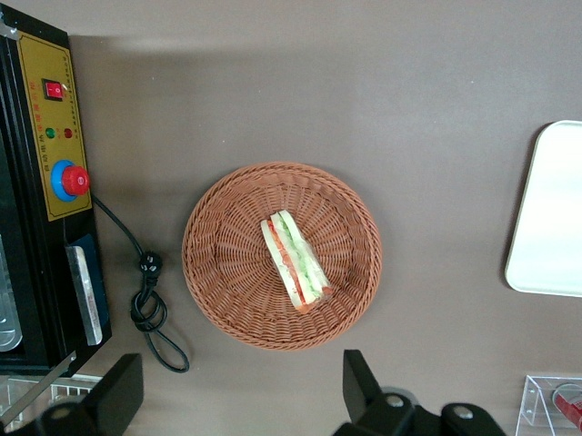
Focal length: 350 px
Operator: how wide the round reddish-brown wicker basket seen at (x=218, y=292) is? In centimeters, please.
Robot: 29.3 cm
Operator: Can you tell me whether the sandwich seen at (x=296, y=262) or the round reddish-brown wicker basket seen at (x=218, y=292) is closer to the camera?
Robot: The sandwich
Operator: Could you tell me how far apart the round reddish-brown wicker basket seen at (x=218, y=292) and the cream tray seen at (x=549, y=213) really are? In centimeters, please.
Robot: 52.7 cm
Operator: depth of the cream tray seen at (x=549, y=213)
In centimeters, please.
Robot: 53.6 cm
